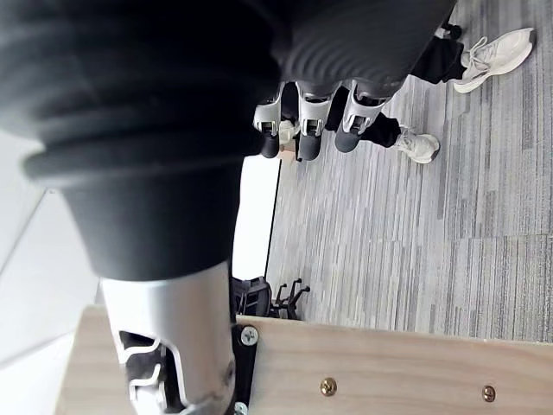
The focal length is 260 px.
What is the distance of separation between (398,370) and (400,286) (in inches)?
50.50

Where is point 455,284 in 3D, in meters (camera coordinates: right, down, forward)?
(0.678, 0.241, 0.939)

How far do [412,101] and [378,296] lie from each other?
1048 millimetres

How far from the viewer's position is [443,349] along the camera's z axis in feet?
0.412

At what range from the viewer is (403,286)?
1217 millimetres

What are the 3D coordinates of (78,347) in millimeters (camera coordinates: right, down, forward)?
(-104, 70, 139)

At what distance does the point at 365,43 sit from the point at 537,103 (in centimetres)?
105.9

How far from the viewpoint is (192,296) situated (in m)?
0.063

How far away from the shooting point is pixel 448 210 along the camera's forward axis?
1.018 meters

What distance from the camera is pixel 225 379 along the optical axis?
79 mm

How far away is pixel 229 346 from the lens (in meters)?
0.081

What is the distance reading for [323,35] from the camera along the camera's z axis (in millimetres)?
67

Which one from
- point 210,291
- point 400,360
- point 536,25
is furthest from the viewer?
point 536,25

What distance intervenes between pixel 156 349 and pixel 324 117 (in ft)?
0.525

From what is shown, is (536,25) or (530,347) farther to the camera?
(536,25)

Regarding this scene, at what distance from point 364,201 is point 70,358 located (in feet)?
5.692

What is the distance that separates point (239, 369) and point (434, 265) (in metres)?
1.167

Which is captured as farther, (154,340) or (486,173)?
(486,173)

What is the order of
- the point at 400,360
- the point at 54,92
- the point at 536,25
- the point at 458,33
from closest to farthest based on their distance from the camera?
1. the point at 54,92
2. the point at 400,360
3. the point at 536,25
4. the point at 458,33

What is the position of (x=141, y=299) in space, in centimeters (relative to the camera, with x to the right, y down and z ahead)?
(-3.1, 2.0, 6.2)

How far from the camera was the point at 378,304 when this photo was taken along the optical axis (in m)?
1.412

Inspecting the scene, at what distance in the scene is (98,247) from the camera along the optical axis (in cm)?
6.0
